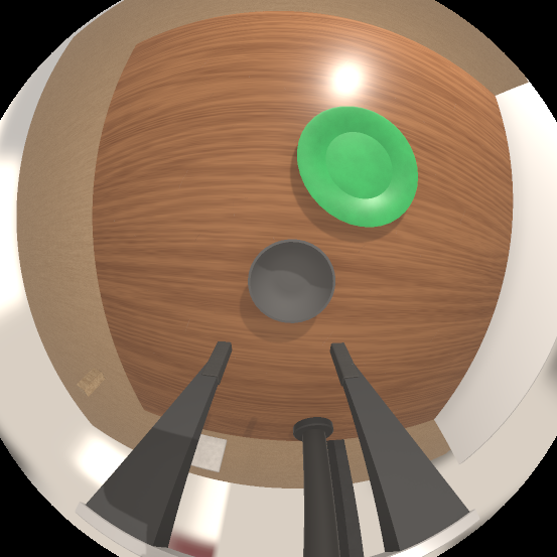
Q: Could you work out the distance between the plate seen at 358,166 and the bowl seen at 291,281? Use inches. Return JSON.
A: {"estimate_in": 6.9}
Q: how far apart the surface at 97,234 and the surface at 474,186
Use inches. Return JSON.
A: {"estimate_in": 27.1}
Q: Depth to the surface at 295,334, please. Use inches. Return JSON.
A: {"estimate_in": 11.2}
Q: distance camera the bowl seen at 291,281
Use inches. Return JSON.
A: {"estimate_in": 10.2}
